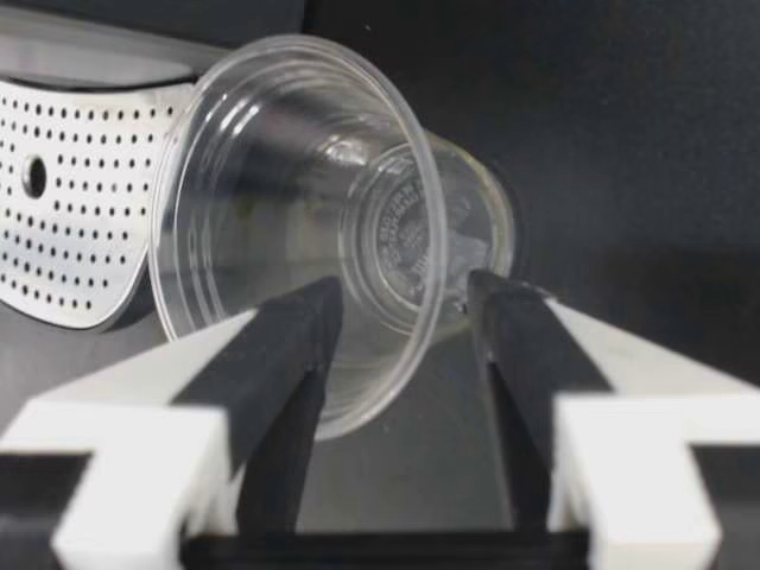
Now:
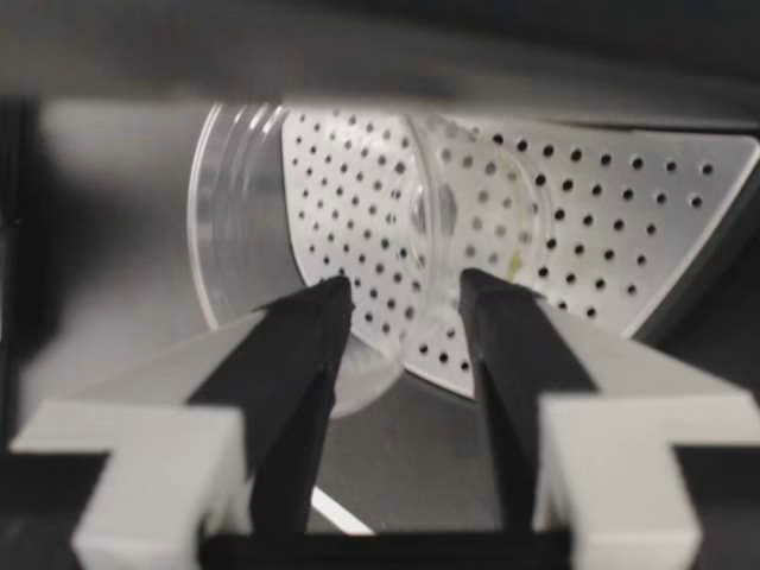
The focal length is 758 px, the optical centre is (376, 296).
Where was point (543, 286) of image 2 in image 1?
[100, 222]
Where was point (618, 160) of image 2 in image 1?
[128, 115]
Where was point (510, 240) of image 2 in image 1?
[76, 189]
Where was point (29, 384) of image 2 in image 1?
out of view
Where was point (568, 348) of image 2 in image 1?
on the gripper
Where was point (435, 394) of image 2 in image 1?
[77, 342]
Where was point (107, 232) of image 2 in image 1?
out of view
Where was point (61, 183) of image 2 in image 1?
out of view
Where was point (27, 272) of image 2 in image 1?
out of view
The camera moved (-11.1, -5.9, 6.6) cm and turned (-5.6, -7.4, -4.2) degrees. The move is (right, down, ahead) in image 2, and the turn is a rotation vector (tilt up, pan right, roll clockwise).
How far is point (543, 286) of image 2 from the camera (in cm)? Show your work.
In image 1: (100, 222)
Lens distortion: small
Without the rotation = (100, 222) rotated by (5.6, 7.4, 4.2) degrees = (212, 134)
Disparity in x = 212 − 543 = -331 px
Pixels from centre = 212 − 376 = -164 px
Depth = (focal length × move right − pixels from centre × move ahead) ÷ disparity = (758 × (-11.1) − (-164) × 6.6) ÷ (-331) = (-8413.8 − (-1082.4)) ÷ (-331) = -7331.4 ÷ (-331) = 22.1 cm
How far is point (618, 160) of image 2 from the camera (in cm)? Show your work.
In image 1: (128, 115)
Lens distortion: small
Without the rotation = (128, 115) rotated by (5.6, 7.4, 4.2) degrees = (243, 28)
Disparity in x = 243 − 618 = -375 px
Pixels from centre = 243 − 376 = -133 px
Depth = (focal length × move right − pixels from centre × move ahead) ÷ disparity = (758 × (-11.1) − (-133) × 6.6) ÷ (-375) = (-8413.8 − (-877.8)) ÷ (-375) = -7536 ÷ (-375) = 20.1 cm
